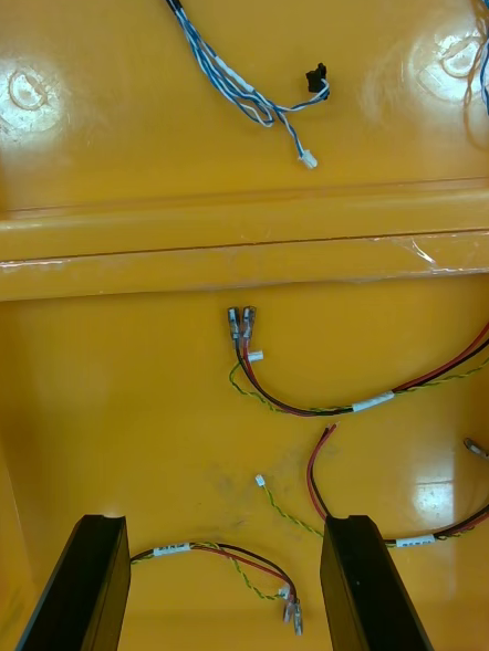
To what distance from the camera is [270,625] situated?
293mm

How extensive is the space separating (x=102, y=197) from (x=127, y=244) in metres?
0.071

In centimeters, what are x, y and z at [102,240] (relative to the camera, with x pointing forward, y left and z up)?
(16.1, 5.3, 3.2)

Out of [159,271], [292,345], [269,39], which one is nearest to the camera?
[159,271]

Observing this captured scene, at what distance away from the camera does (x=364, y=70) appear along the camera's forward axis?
0.668 feet

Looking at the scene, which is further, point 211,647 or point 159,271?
point 211,647

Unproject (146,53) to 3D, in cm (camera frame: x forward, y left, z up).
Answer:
(19.9, 4.6, 12.8)

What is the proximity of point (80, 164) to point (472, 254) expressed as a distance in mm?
182

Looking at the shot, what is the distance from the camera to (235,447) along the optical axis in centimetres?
25.6

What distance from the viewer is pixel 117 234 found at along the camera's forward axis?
160 mm

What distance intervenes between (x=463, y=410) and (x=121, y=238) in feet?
0.690

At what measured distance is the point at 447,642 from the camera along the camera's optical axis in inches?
11.81

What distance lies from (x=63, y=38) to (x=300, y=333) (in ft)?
0.607

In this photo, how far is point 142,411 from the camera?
0.249 meters

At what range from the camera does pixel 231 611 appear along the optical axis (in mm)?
290

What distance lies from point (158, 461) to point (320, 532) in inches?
4.33

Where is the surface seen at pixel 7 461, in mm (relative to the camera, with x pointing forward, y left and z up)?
(258, 143, -82)

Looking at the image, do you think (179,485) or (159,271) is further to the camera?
(179,485)

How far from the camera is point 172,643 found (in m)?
0.296

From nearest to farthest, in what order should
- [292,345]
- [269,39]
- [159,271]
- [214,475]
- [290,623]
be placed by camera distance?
1. [159,271]
2. [269,39]
3. [292,345]
4. [214,475]
5. [290,623]

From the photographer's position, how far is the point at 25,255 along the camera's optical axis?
0.161 meters

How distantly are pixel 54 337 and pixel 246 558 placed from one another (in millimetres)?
181

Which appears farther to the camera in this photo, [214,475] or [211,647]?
[211,647]
